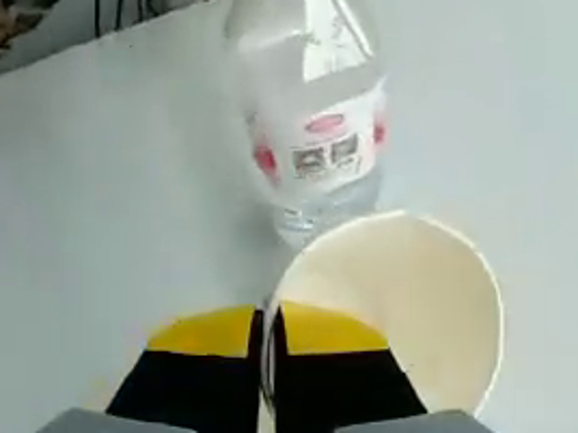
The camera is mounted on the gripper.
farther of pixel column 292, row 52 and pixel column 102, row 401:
Pixel column 102, row 401
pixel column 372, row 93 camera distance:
5.8 inches
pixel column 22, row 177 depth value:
11.3 inches
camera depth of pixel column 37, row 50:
25.4 inches
